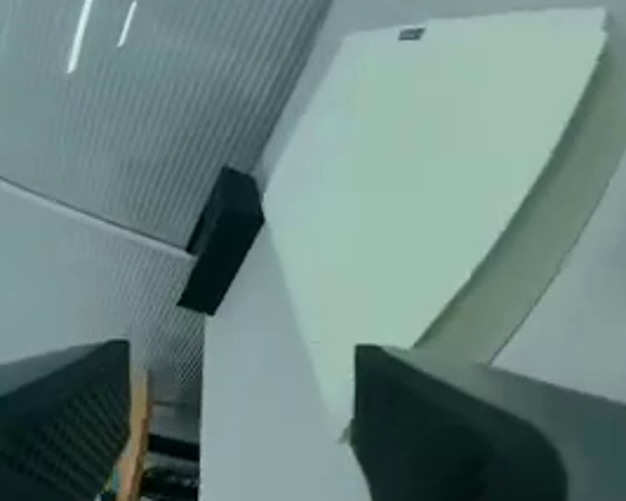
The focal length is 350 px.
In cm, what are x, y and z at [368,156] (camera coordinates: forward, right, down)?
(25.0, 4.1, -6.6)

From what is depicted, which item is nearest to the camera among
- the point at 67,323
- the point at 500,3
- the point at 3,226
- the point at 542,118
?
the point at 542,118

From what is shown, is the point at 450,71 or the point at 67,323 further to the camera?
the point at 67,323

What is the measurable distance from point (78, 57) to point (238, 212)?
55.8 centimetres

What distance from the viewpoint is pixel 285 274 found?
315 millimetres

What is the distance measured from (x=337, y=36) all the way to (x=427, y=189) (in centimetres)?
47.7

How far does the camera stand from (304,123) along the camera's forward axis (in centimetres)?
39.8

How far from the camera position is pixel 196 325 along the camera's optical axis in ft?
4.288

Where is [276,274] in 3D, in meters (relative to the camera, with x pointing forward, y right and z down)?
(0.485, -0.048, 0.032)

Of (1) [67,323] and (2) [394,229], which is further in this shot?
(1) [67,323]

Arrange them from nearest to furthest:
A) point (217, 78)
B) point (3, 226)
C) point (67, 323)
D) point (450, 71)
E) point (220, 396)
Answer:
1. point (450, 71)
2. point (220, 396)
3. point (217, 78)
4. point (3, 226)
5. point (67, 323)

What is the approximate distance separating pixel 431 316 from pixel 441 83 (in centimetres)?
13.5

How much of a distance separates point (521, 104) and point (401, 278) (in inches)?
3.90

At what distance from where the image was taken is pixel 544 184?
0.133 m

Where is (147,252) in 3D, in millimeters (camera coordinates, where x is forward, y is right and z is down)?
(1044, -513, 23)

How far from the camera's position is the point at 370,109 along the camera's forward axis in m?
0.267

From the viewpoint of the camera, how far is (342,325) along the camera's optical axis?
215mm

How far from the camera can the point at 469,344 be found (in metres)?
0.172

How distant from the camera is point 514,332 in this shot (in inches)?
7.22

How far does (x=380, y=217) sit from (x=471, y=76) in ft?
0.314

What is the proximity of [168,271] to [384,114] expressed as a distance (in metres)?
1.023

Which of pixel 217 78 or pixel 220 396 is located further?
pixel 217 78

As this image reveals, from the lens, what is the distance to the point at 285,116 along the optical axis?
66.2 centimetres
